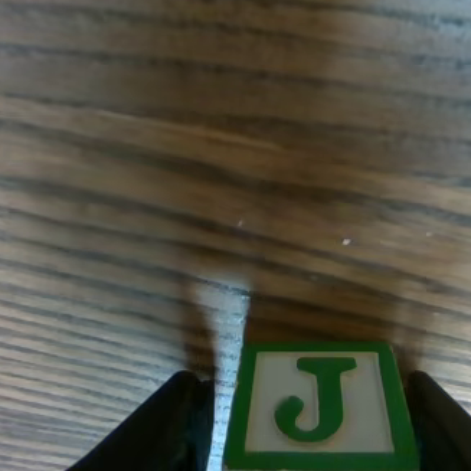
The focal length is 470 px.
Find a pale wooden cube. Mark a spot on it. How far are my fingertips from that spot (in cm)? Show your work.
Where the fingertips would meet: at (285, 398), depth: about 9.5 cm
Pale wooden cube: at (321, 428), depth: about 7.5 cm
Forward = object depth - fingertip depth = 7.5 - 9.5 = -2.0 cm
Right of the fingertips: about 0.6 cm
Down from the fingertips: about -0.2 cm
Total distance = sqrt(forward^2 + right^2 + down^2) = sqrt((-2.0)^2 + 0.6^2 + (-0.2)^2) = 2.1 cm
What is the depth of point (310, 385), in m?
0.08
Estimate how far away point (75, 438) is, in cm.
10.9
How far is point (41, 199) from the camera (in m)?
0.08
